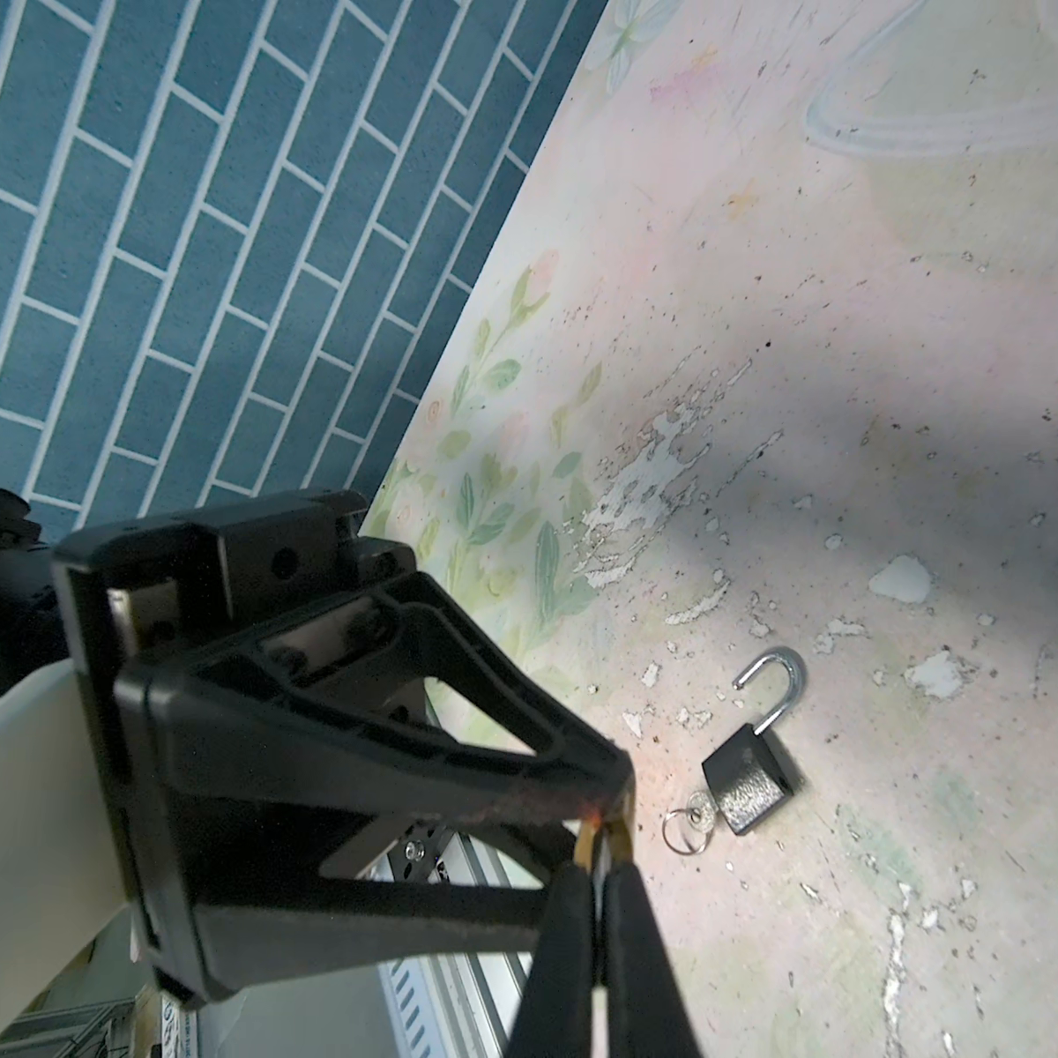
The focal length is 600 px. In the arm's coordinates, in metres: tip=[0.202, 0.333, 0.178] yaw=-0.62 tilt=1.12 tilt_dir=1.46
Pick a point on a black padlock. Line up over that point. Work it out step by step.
Black padlock: at (745, 773)
Going straight down, the gripper lands at: (932, 868)
Error right in the picture ≈ -0.059 m
Error up in the picture ≈ 0.031 m
Picture right, in the arm's axes = (cos(yaw), sin(yaw)) = (cos(-0.62), sin(-0.62)) = (0.814, -0.581)
Picture up, in the arm's axes = (-sin(yaw), cos(yaw)) = (0.581, 0.814)
Move = error right · picture right + error up · picture up = -0.059 · (0.814, -0.581) + 0.031 · (0.581, 0.814) = (-0.030, 0.060) m
New position = tip + move = (0.202, 0.333) + (-0.030, 0.060) = (0.172, 0.393) m
Length of the move = √((-0.030)² + 0.060²) = 0.067 m
Lined up already (within 0.02 m)? 0.067 ≥ 0.02, so no
